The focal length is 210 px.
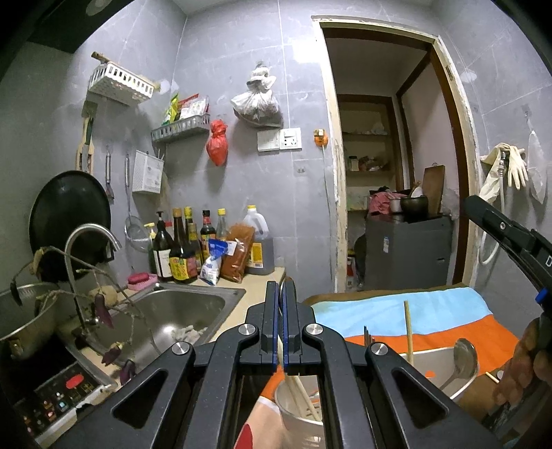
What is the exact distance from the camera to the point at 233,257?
2.371ft

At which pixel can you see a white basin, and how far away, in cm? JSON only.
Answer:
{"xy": [431, 359], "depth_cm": 14.2}

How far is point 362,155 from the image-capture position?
1.95 meters

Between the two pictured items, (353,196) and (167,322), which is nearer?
(167,322)

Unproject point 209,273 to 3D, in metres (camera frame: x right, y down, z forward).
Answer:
(-0.235, 0.138, 0.701)

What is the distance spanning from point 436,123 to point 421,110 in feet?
0.82

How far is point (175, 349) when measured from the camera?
0.210ft

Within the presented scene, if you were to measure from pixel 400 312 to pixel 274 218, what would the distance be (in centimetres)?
56.9

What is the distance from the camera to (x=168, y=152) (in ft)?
2.80

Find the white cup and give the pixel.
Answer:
[293, 408]

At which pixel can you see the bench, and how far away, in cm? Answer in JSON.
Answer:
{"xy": [397, 311], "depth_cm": 40.0}

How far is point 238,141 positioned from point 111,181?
20.57 inches

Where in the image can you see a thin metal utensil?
(281, 296)

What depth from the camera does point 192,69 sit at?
0.77 meters

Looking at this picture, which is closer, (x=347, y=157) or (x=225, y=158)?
(x=225, y=158)

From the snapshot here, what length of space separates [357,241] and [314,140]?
1.21 meters

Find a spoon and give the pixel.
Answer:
(464,356)

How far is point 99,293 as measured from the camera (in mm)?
237

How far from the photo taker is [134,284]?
624 mm

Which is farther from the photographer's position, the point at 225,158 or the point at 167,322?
the point at 225,158

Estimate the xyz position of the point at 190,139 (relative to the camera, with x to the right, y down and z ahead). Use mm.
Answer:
(-386, -422, 828)

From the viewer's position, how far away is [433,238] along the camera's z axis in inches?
41.68
